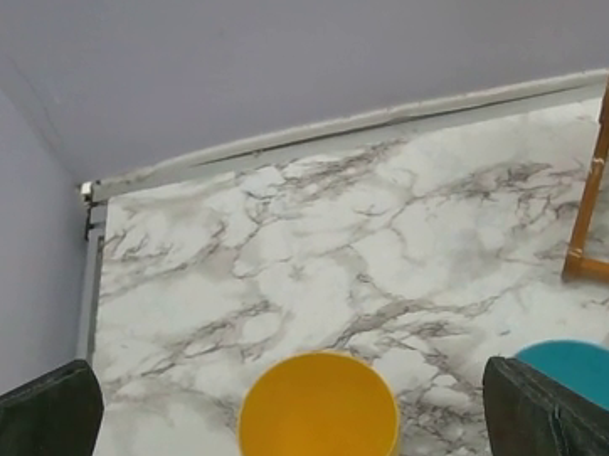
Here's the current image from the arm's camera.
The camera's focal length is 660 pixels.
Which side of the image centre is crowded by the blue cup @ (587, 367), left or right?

right

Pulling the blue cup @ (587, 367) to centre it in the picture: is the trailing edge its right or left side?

right

